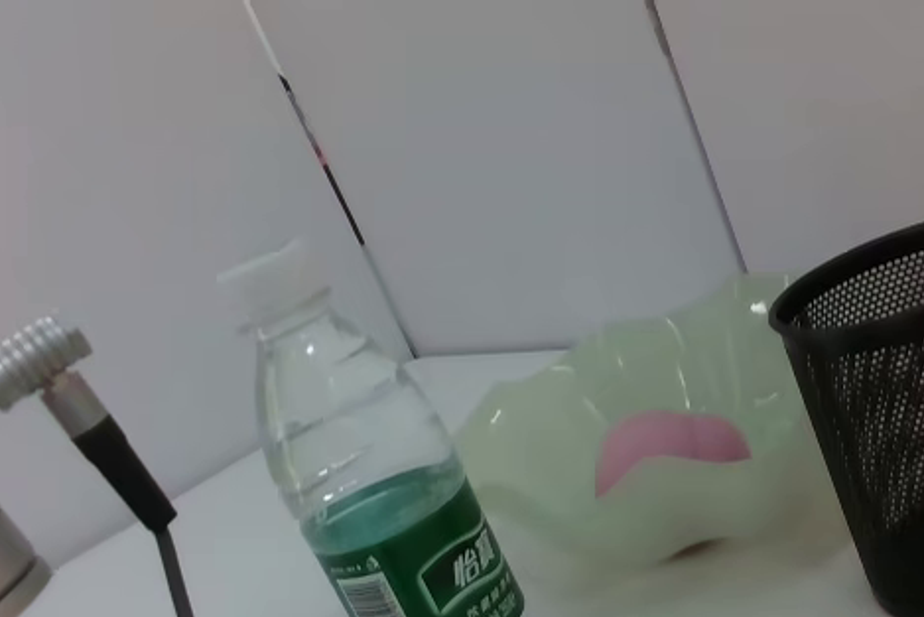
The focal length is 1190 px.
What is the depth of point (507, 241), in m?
0.821
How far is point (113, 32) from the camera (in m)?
0.846
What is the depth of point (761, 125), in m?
0.608
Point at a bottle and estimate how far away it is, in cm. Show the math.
Pixel: (367, 474)
Edge pixels: (299, 527), (454, 449)
Apparent size = sqrt((454 - 299)^2 + (527 - 449)^2) = 174 px
Actual size ≈ 5.8 cm
Depth = focal length * actual size / apparent size = 1190 * 5.8 / 174 = 39.7 cm
